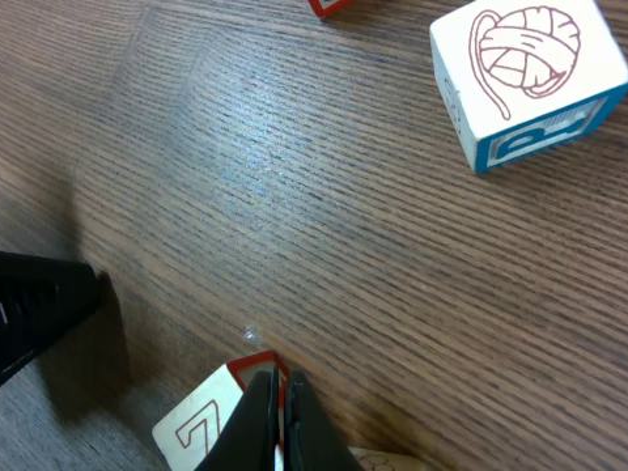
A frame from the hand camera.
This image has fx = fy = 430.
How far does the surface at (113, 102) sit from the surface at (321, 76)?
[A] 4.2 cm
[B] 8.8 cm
B
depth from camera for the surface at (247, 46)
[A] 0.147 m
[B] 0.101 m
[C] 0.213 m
A
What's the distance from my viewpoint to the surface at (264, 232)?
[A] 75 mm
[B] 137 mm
B
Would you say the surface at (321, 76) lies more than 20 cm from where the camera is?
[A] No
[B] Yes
A
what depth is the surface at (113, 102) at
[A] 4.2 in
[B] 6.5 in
B
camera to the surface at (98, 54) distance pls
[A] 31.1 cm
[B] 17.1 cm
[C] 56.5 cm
B
